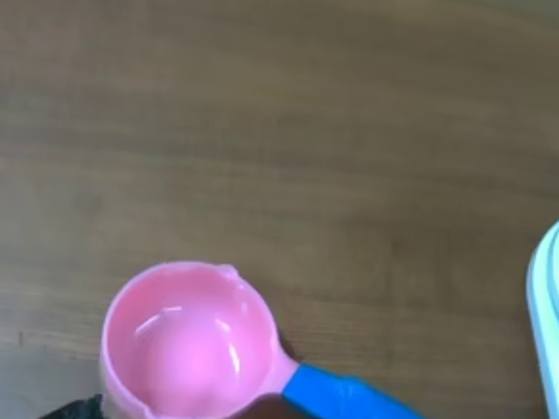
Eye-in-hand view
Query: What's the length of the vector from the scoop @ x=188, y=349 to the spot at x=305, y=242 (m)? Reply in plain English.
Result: In the real scene, the scoop @ x=188, y=349 and the spot at x=305, y=242 are separated by 0.093 metres, point to point.
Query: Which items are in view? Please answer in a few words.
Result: Pink and blue scoop, pale mint object, brown wood-grained surface
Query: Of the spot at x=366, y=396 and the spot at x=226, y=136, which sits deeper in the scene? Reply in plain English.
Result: Depth comparison of the spot at x=366, y=396 and the spot at x=226, y=136: the farther is the spot at x=226, y=136.
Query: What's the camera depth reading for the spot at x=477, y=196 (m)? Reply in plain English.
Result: From the viewpoint of this photo, the spot at x=477, y=196 is 0.399 metres away.
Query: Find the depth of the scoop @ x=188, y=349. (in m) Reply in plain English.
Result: Looking through the camera, the scoop @ x=188, y=349 is about 0.303 metres away.
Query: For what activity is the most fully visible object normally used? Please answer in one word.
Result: Scooping
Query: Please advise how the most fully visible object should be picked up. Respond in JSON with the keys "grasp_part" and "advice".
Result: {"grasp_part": "blue handle", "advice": "Grip the handle firmly and keep the open side of the pink cup facing upwards."}
